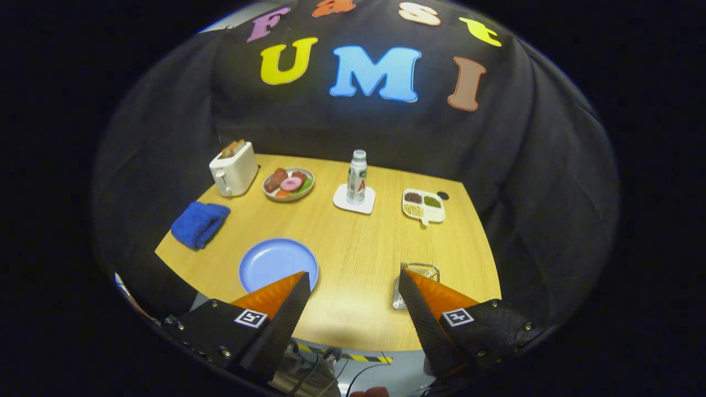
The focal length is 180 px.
At which pixel can you see a blue plate, and how far away, in metres?
Answer:
[273, 262], 0.397 meters
i need the depth for the point at [283, 95]
Answer:
About 0.622 meters.
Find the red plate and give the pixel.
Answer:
I can't find the red plate in this picture.
